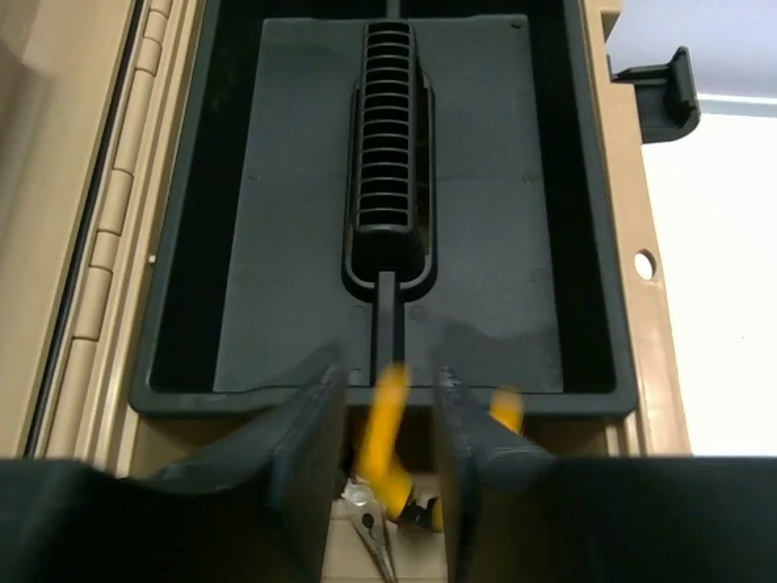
**Question:** If someone said the camera shows the black side latch on the gripper's right, would you agree or disagree?
**Answer:** agree

**Question:** Measuring sideways from the black side latch, which edge of the frame, left or right, could a ruler reach only in the longest distance?
**Answer:** left

